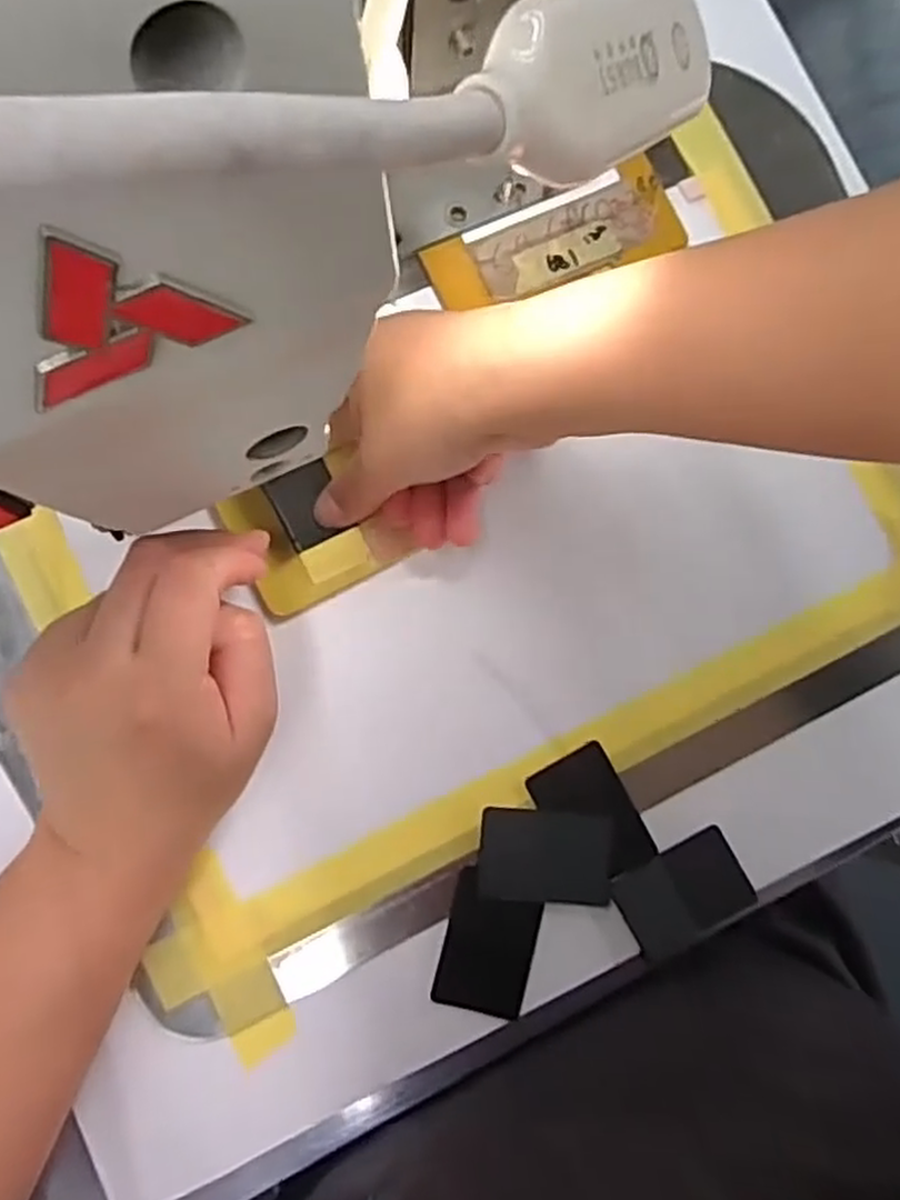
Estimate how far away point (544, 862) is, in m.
0.315
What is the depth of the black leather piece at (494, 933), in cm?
31.1
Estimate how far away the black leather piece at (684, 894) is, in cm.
32.0
